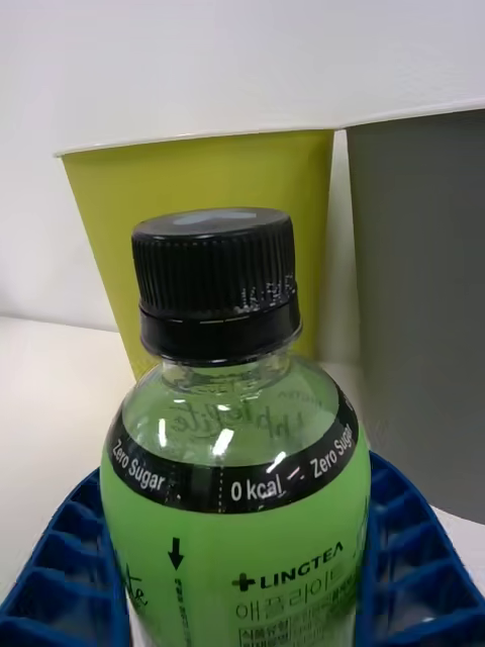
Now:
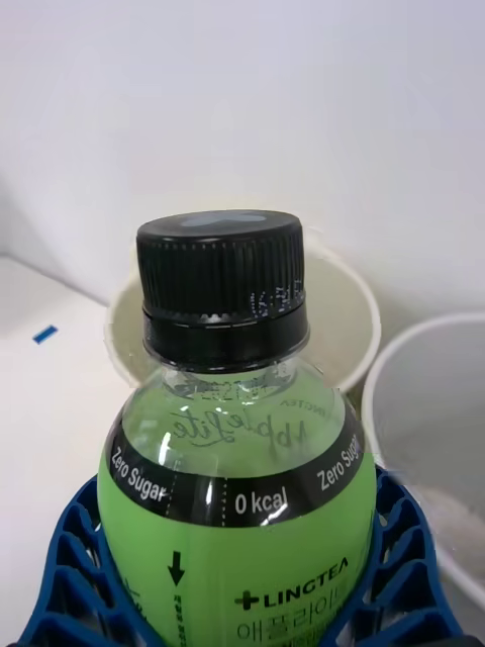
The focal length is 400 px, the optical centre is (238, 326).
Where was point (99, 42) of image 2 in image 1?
out of view
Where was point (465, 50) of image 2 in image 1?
out of view
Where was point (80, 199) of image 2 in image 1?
[22, 175]
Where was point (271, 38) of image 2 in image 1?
out of view
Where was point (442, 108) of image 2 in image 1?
out of view
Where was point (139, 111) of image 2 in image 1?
[77, 38]
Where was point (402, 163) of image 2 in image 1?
out of view
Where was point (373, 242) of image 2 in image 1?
[306, 74]
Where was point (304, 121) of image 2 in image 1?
out of view
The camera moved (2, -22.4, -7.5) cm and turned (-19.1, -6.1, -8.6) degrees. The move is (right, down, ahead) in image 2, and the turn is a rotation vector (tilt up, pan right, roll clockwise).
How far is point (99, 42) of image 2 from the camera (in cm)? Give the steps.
Match in image 1: out of view, so can't triangulate
Depth ≈ 34.5 cm
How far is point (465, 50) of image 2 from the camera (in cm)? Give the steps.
Match in image 1: out of view, so can't triangulate
Depth ≈ 21.1 cm
